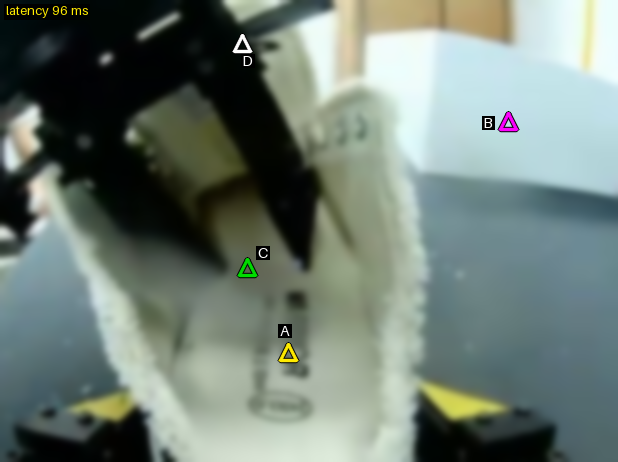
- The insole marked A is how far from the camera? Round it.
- Estimated at 5 in.
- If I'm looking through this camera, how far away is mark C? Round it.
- Estimated at 6 in.
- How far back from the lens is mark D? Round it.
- The camera is 4 in from mark D.
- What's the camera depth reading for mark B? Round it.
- Somewhere near 13 in.
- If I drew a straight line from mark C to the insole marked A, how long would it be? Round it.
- It's about 2 in.
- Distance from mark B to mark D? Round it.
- It's about 13 in.
